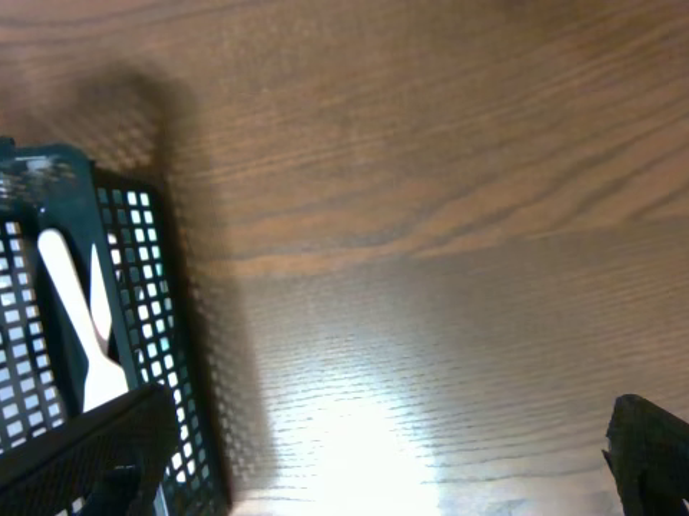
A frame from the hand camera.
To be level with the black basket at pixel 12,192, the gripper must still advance 0.219 metres.
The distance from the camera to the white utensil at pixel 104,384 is 0.335 metres.
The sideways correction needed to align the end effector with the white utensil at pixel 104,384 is 0.208 metres left.
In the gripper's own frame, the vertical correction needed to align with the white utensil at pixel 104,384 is 0.153 metres down.
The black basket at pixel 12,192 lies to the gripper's left.
